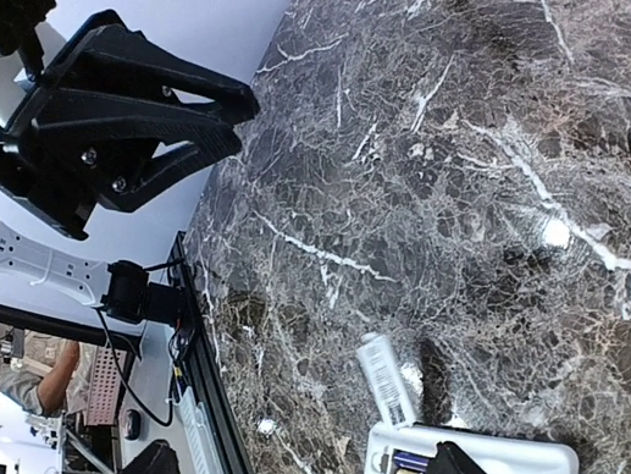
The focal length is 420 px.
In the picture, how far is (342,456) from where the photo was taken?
27.6 cm

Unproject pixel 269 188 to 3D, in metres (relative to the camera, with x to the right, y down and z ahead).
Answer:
(-0.056, -0.059, 0.507)

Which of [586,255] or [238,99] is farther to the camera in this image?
[586,255]

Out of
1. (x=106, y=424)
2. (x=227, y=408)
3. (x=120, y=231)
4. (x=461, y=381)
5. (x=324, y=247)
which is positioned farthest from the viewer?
(x=106, y=424)

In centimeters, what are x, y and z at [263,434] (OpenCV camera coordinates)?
(-5.0, 19.0, 37.1)

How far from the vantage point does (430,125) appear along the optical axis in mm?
299

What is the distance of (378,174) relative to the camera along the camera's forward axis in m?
0.335

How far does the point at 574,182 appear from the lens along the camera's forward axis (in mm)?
192

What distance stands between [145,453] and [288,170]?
1.360 feet

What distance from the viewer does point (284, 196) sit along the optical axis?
0.464 metres

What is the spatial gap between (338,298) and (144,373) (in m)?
0.626

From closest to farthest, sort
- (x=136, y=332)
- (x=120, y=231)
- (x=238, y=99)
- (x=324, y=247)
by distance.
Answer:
(x=238, y=99) < (x=324, y=247) < (x=120, y=231) < (x=136, y=332)

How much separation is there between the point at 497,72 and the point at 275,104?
373 mm

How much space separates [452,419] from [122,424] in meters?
0.870

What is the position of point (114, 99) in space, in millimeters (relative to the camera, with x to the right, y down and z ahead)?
(-73, -51, 135)

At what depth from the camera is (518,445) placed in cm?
16.4

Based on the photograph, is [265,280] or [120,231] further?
[120,231]

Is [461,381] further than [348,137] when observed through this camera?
No

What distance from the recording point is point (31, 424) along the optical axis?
3.040 meters

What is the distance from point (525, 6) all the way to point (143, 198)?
0.276 metres

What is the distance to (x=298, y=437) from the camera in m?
0.323

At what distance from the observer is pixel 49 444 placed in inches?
117.29

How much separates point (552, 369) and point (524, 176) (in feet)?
0.356
